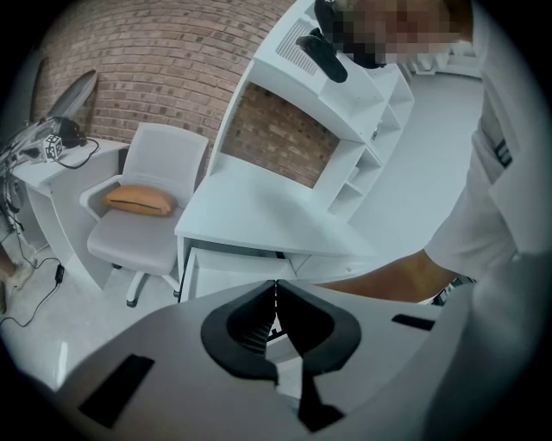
How far away from the viewer does the surface at [283, 192] sit?
(A) 776 mm
(B) 310 mm
(C) 490 mm
=> A
What's the depth of the surface at [380, 246] in this frame?
(A) 839 mm
(B) 385 mm
=> A
How far into the scene is the surface at [384, 202], counting from the camera?
(A) 1327 mm
(B) 827 mm
=> B
Could you estimate how far the surface at [183, 163] is from the camera?
(A) 1063 mm
(B) 602 mm
(C) 341 mm
(D) 193 mm
=> B
Which lies at the greater depth: the surface at [272, 245] or the surface at [289, 268]?
(A) the surface at [289, 268]
(B) the surface at [272, 245]
=> A
Can you measure the surface at [384, 202] to the surface at [272, 245]?
(A) 993 mm
(B) 2131 mm
=> A
Tell me the distance from the camera to the surface at [366, 187].
(A) 389 mm
(B) 826 mm
=> B
